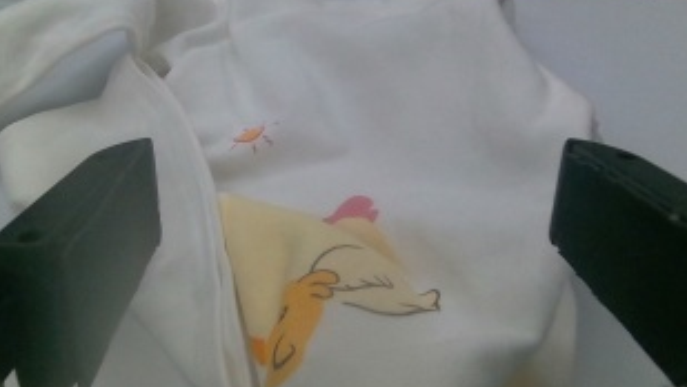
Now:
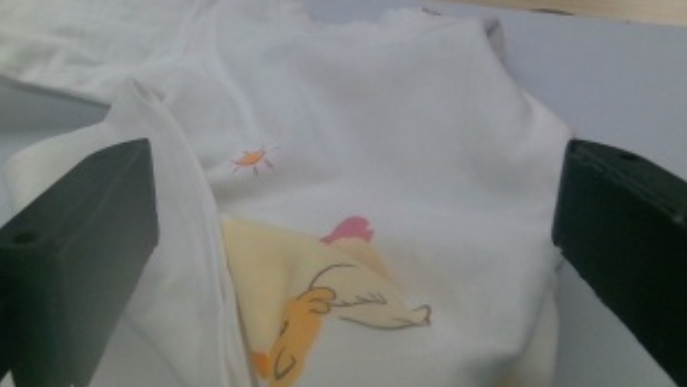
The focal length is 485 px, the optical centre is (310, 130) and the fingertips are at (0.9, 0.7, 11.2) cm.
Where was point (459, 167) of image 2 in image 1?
[469, 144]
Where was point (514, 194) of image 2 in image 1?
[528, 172]
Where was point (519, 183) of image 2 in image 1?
[533, 160]
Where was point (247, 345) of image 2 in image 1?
[245, 330]
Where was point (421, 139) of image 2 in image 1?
[428, 114]
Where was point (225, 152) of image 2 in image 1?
[225, 128]
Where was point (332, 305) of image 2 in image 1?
[335, 289]
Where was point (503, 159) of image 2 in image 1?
[518, 134]
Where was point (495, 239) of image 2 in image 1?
[510, 219]
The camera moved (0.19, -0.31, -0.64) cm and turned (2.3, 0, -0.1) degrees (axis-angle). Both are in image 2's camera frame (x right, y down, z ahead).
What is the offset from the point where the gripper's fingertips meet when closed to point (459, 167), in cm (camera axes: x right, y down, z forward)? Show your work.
In image 1: (469, 144)
Lens distortion: small
Without the rotation = (469, 144) rotated by (-2.3, 0, 0.1) degrees = (469, 164)
Parallax in x = 469 - 459 = 10 px
Pixels from centre = 469 - 310 = 159 px
Depth = (focal length * move right - pixels from centre * move ahead) / parallax = (485 * 0.19 - 159 * (-0.64)) / 10 = (92.15 - (-101.76)) / 10 = 193.91 / 10 = 19.4 cm
Right of the camera = (x - centre x) * depth / focal length = (459 - 310) * 19.4 / 485 = 6.0 cm
Down from the camera = (y - centre y) * depth / focal length = (167 - 130) * 19.4 / 485 = 1.5 cm
From the fingertips = (right, down, depth) - fingertips = (6.0, 1.5, 19.4) - (0.9, 0.7, 11.2) = (5.1, 0.8, 8.2) cm
Between the fingers? no
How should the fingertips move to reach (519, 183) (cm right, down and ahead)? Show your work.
In image 1: (533, 160)
Lens distortion: small
Without the rotation = (533, 160) rotated by (-2.3, 0, 0.1) degrees = (534, 180)
Parallax in x = 534 - 519 = 15 px
Pixels from centre = 534 - 310 = 224 px
Depth = (focal length * move right - pixels from centre * move ahead) / parallax = (485 * 0.19 - 224 * (-0.64)) / 15 = (92.15 - (-143.36)) / 15 = 235.51 / 15 = 15.7 cm
Right of the camera = (x - centre x) * depth / focal length = (519 - 310) * 15.7 / 485 = 6.8 cm
Down from the camera = (y - centre y) * depth / focal length = (183 - 130) * 15.7 / 485 = 1.7 cm
From the fingertips = (right, down, depth) - fingertips = (6.8, 1.7, 15.7) - (0.9, 0.7, 11.2) = (5.9, 1.0, 4.5) cm
Between the fingers? no
